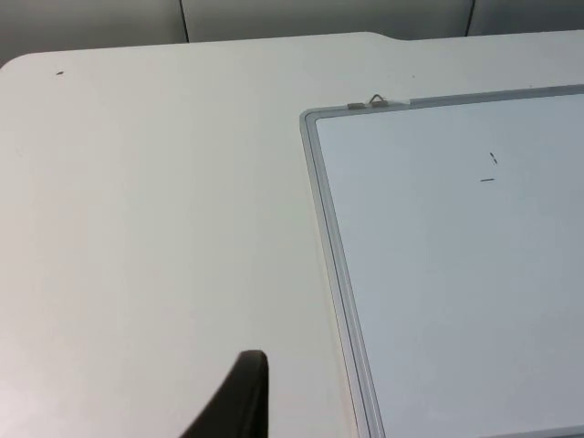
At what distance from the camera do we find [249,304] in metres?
0.461

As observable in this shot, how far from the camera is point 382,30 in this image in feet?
2.643

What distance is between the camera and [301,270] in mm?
484

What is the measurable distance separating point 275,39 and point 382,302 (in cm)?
44.2

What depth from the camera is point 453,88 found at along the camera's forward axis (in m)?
0.666

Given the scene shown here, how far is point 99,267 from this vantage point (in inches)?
19.35

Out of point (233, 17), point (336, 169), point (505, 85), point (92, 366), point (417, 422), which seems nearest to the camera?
point (417, 422)

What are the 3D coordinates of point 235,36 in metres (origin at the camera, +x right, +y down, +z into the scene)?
(-0.084, -0.276, 0.805)

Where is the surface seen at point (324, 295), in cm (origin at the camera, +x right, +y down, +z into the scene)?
(2.5, 5.5, 46.6)

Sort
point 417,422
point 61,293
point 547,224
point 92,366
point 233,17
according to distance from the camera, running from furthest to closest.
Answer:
point 233,17 > point 547,224 > point 61,293 > point 92,366 > point 417,422

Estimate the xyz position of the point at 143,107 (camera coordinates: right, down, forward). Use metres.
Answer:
(-0.176, -0.142, 0.654)

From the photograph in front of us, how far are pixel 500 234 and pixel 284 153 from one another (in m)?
0.230

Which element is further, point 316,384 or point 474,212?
point 474,212

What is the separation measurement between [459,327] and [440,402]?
0.066 meters

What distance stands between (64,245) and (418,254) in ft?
1.040

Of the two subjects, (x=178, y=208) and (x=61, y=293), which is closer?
(x=61, y=293)

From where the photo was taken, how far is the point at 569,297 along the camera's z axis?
45.4cm

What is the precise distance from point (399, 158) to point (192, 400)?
0.315 metres

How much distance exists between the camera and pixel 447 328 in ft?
1.435

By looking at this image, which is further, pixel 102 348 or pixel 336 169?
pixel 336 169

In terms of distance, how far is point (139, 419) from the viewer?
1.307ft

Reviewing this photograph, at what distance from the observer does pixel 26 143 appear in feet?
2.010

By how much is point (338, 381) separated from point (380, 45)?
0.486m
